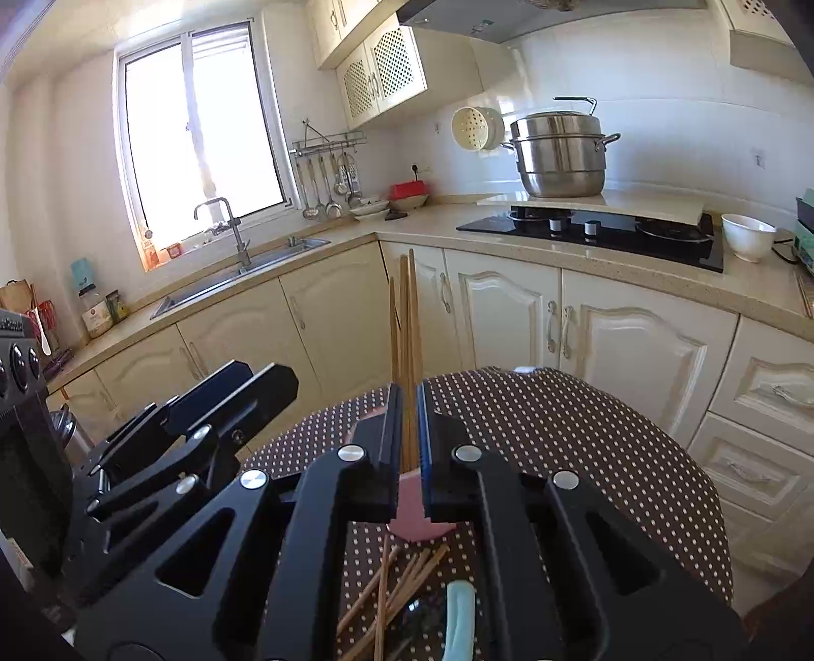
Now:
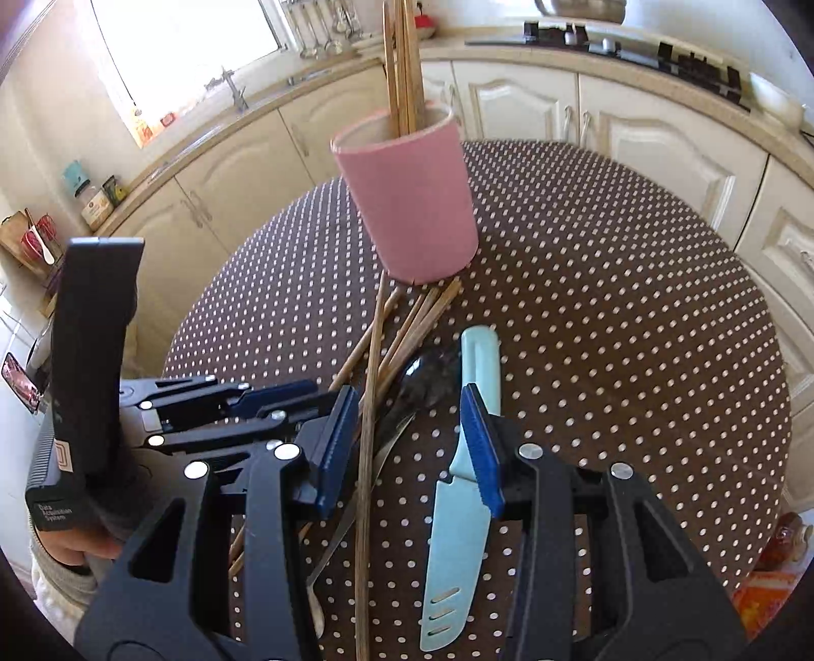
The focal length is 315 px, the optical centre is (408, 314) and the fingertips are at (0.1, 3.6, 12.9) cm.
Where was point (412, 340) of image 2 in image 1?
[411, 589]
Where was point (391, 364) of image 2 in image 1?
[395, 604]
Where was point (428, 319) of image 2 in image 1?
[422, 573]
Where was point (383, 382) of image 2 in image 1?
[389, 617]
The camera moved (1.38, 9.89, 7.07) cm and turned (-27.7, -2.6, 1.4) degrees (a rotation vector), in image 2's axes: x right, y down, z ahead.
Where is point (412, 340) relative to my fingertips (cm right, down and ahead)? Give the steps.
Match in image 1: (411, 589)
Lens distortion: too large to triangulate
Depth ~ 19.6 cm
Right of the camera = (x - centre x) * depth / focal length = (412 - 408) * 19.6 / 315 = 0.2 cm
Down from the camera = (y - centre y) * depth / focal length = (340 - 314) * 19.6 / 315 = 1.6 cm
From the fingertips = (right, down, depth) - fingertips = (0.2, 1.6, 19.6) - (0.1, 3.6, 12.9) = (0.1, -2.0, 6.7) cm
Would the fingertips close on that exact spot? no
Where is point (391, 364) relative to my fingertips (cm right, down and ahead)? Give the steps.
Match in image 1: (395, 604)
Lens distortion: too large to triangulate
Depth ~ 19.0 cm
Right of the camera = (x - centre x) * depth / focal length = (391 - 408) * 19.0 / 315 = -1.0 cm
Down from the camera = (y - centre y) * depth / focal length = (364 - 314) * 19.0 / 315 = 3.0 cm
From the fingertips = (right, down, depth) - fingertips = (-1.0, 3.0, 19.0) - (0.1, 3.6, 12.9) = (-1.1, -0.6, 6.1) cm
Would the fingertips close on that exact spot? no
